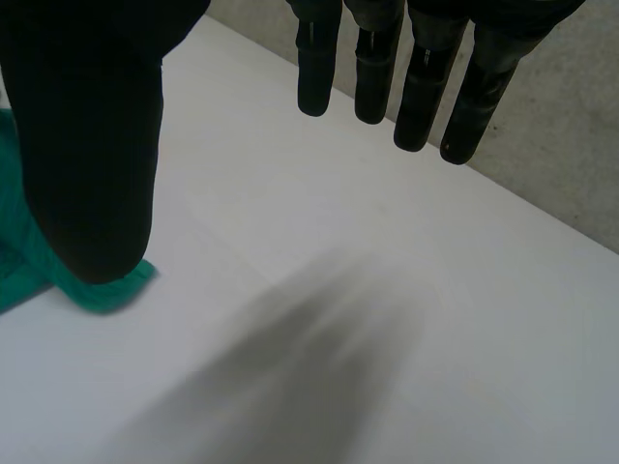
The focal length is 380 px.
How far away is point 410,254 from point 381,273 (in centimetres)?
5.8

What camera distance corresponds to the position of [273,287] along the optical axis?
39.2 cm

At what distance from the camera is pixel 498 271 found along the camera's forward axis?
49.5 centimetres

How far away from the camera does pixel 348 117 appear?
68.8 cm

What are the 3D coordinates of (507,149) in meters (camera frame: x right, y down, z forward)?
(0.343, -0.136, 0.646)

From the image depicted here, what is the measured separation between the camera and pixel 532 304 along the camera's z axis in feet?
1.534

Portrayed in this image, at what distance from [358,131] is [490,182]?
0.247 metres

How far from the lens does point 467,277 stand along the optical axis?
18.55 inches

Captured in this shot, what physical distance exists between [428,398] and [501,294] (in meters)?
0.190

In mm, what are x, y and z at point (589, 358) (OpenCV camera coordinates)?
(322, 147, 429)

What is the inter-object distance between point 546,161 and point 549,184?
3.7cm

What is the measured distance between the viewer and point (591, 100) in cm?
56.1

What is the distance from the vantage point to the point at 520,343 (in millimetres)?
420

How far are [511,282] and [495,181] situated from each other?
252 mm

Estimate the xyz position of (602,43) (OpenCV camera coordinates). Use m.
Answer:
(0.419, -0.264, 0.536)

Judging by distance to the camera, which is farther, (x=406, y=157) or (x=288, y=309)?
(x=406, y=157)

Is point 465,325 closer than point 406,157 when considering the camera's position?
Yes

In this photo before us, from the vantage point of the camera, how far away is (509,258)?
519mm

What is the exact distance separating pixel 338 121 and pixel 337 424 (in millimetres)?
503

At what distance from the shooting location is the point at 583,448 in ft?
1.146

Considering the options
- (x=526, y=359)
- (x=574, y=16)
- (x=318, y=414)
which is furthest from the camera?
(x=574, y=16)

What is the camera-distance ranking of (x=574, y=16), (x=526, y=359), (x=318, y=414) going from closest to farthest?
1. (x=318, y=414)
2. (x=526, y=359)
3. (x=574, y=16)
